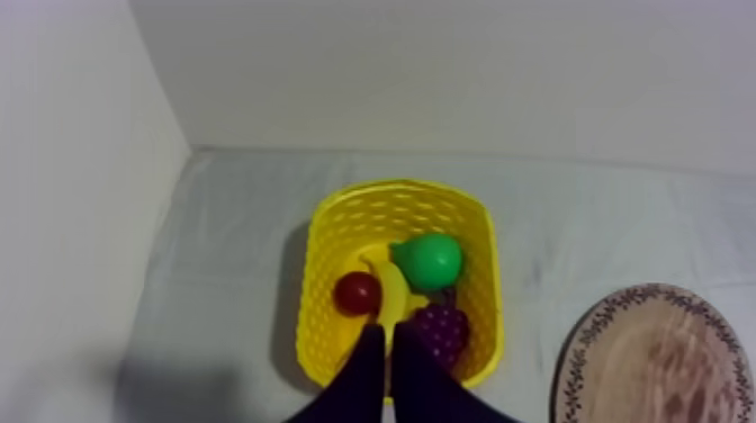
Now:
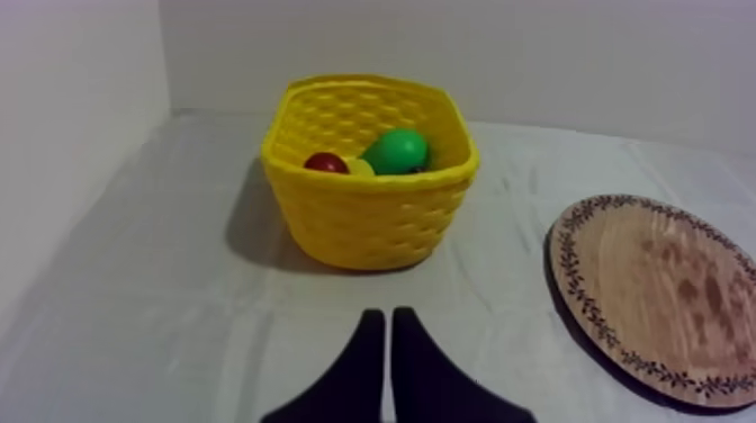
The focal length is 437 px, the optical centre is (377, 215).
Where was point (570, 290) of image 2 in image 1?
[565, 421]
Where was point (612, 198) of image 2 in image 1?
[638, 291]
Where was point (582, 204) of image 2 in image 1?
[605, 304]
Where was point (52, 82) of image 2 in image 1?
[65, 247]
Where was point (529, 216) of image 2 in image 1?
[552, 319]
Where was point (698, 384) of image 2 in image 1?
out of view
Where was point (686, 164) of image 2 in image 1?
[724, 212]
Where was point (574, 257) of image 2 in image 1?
[580, 380]
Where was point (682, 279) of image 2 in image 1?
[673, 393]
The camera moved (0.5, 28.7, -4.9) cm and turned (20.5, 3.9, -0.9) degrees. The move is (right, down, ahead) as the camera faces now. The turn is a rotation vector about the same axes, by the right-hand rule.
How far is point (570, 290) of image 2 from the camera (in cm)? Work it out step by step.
Match in image 1: (565, 421)
Lens distortion: too large to triangulate
Depth ≈ 36.1 cm
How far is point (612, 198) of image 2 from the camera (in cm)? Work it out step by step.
Match in image 1: (638, 291)
Lens distortion: too large to triangulate
Depth ≈ 48.5 cm
